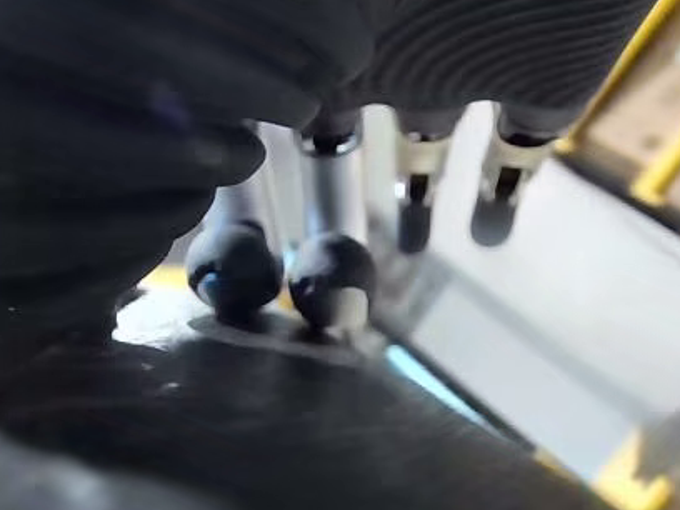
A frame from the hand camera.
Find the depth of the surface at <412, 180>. 6.8 inches
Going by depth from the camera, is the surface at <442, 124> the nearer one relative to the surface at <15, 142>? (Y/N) N
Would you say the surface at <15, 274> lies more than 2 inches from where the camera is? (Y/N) Y
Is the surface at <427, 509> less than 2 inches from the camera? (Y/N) N
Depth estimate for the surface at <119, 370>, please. 3.6 inches
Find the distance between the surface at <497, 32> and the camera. 3.0 inches
